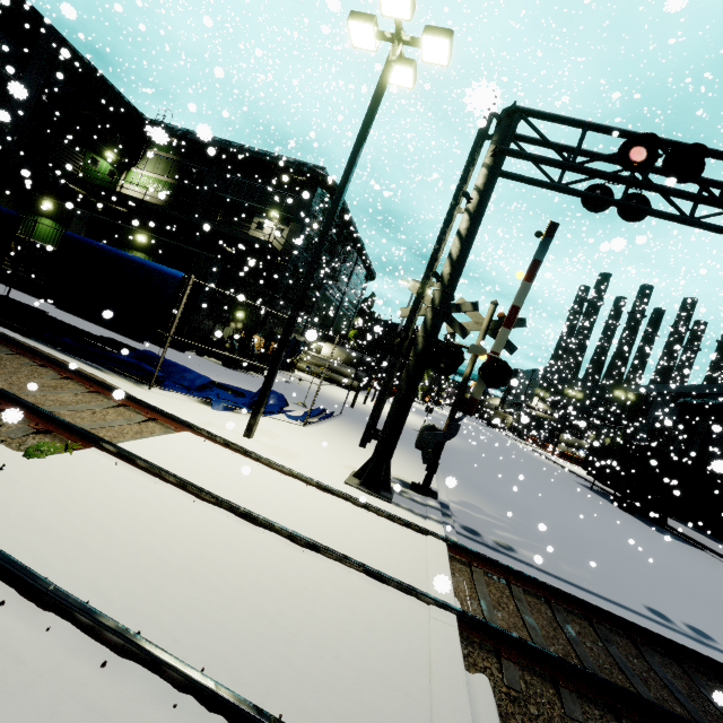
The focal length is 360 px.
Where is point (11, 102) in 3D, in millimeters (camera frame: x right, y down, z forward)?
(-20643, -15307, 21344)

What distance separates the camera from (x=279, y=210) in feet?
88.8

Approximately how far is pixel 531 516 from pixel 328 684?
11254 mm

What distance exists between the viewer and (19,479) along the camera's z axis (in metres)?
3.87

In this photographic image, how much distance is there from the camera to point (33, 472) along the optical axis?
4.07 meters

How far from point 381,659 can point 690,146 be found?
9296mm

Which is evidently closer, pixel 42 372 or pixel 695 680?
pixel 695 680

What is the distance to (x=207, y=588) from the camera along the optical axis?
132 inches

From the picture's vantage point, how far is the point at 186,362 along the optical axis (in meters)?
15.9

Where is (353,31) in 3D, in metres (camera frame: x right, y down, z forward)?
(-0.20, -7.71, 8.43)

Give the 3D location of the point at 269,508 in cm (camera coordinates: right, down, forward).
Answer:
(-135, 216, 530)

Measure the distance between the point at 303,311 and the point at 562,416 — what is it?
58575mm

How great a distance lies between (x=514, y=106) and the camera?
7590 millimetres

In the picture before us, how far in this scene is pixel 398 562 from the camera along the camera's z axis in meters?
5.18

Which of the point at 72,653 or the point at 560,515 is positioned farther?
the point at 560,515

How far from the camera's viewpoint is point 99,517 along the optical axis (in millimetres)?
3756

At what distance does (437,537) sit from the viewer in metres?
6.43

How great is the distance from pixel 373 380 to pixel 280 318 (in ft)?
69.6

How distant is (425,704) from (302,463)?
518cm

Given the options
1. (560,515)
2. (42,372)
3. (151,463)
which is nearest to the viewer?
(151,463)

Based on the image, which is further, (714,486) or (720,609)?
(714,486)

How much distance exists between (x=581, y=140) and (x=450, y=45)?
3537 mm

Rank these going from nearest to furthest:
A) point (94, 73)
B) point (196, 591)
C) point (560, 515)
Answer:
point (196, 591) < point (560, 515) < point (94, 73)
